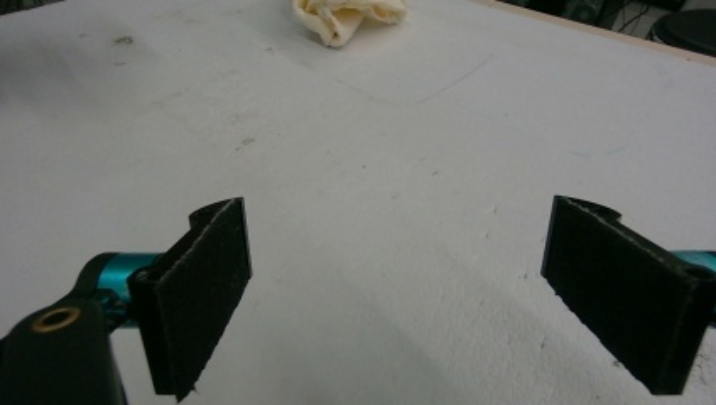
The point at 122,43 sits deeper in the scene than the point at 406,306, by 20.4 centimetres.
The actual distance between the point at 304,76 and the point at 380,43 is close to 9.4 centimetres.
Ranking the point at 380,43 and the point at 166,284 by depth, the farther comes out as the point at 380,43.
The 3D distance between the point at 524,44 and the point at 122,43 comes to 39.5 centimetres.
